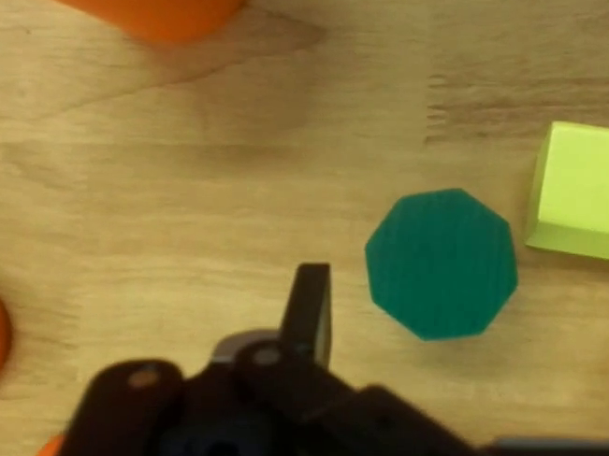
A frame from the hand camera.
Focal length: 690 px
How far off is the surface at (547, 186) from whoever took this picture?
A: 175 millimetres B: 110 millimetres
A
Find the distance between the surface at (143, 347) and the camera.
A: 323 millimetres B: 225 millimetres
B
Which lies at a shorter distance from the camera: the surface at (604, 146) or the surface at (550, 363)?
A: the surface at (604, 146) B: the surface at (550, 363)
A
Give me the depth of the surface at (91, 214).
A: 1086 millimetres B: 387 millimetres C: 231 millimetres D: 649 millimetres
C
